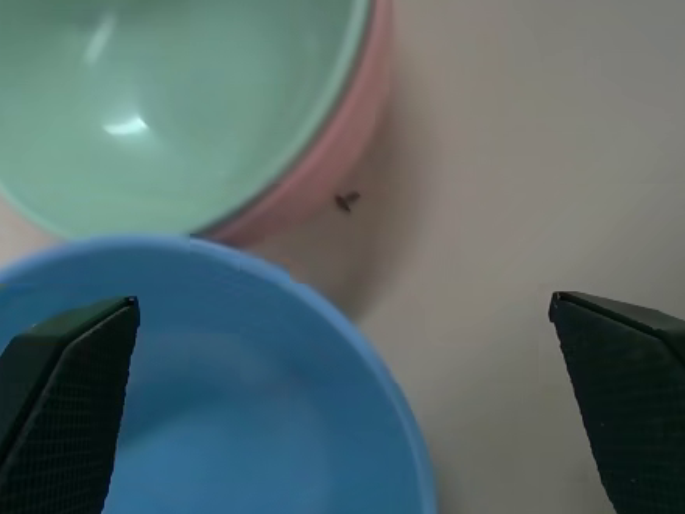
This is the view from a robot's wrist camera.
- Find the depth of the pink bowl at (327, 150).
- approximately 5.9 inches
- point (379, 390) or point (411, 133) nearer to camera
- point (379, 390)
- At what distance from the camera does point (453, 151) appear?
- approximately 7.6 inches
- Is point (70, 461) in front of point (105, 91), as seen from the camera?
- yep
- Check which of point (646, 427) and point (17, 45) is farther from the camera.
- point (17, 45)
